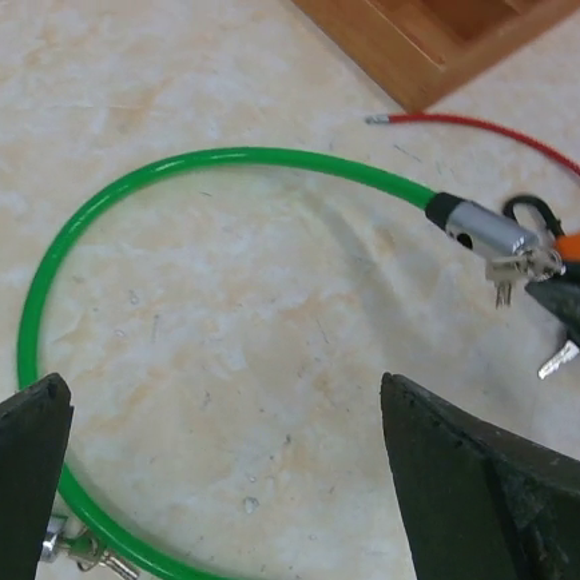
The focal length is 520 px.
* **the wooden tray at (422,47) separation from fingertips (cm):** 32
